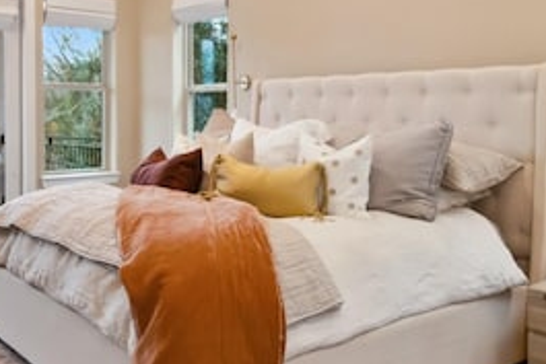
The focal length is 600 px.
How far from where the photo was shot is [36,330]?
266cm

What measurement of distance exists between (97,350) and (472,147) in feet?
7.15

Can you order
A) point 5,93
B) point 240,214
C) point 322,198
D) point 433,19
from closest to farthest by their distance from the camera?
point 240,214, point 322,198, point 433,19, point 5,93

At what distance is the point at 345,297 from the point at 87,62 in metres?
4.32

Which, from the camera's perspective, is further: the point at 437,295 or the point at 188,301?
the point at 437,295

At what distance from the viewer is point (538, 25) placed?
130 inches

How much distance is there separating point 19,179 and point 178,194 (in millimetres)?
3026

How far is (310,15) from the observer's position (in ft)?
14.1

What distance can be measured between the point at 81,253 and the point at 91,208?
306 millimetres

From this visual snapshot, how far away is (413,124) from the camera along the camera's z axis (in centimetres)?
342

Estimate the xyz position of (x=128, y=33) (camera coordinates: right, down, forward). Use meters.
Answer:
(-1.45, -1.48, 5.78)

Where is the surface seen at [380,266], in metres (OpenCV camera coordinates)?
(0.38, 0.31, 2.41)

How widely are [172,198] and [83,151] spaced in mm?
3442

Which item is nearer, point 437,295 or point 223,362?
point 223,362

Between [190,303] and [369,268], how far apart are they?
84 cm

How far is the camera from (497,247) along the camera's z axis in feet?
9.89

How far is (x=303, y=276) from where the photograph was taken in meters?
2.11

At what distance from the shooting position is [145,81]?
5803 millimetres

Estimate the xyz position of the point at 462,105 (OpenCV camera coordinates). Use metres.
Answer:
(0.99, -0.42, 3.45)

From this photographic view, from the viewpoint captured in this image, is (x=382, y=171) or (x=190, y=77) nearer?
(x=382, y=171)

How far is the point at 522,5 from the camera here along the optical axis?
10.9 ft

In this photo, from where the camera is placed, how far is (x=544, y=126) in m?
3.16

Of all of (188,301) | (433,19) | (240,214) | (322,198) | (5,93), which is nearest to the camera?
(188,301)
